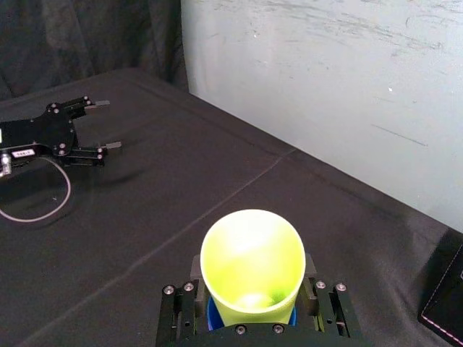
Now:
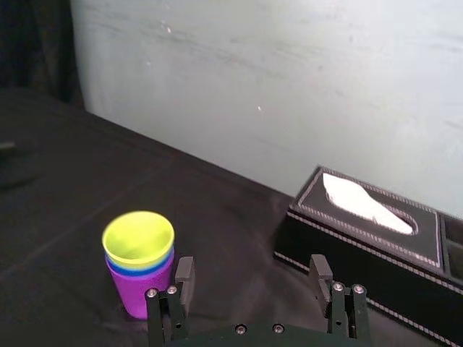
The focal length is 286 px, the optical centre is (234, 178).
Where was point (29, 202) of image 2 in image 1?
[134, 201]
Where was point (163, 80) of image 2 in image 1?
[271, 54]
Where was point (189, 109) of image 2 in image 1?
[297, 88]
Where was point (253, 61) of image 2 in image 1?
[391, 28]
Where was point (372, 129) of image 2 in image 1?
out of view
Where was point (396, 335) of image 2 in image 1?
out of view
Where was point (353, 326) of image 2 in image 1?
on the gripper
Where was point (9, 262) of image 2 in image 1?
[114, 272]
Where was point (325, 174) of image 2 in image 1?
out of view
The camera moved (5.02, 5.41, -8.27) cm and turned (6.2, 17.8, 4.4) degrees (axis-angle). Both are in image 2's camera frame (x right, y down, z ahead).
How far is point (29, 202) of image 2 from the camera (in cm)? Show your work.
Same point in image 1: (134, 201)
Lens distortion: small
With the camera's turn undone = (134, 201) rotated by (-6.2, -17.8, -4.4) degrees = (19, 253)
Disparity in y = 253 − 202 = 51 px
Pixels from centre = 253 − 178 = 75 px
Depth = (focal length × move down − pixels from centre × move ahead) ÷ disparity = (286 × 5.41 − 75 × (-8.27)) ÷ 51 = (1547.26 − (-620.25)) ÷ 51 = 2167.51 ÷ 51 = 42.5 cm
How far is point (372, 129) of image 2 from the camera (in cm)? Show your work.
Same point in image 1: out of view, so can't triangulate
Depth ≈ 64.8 cm
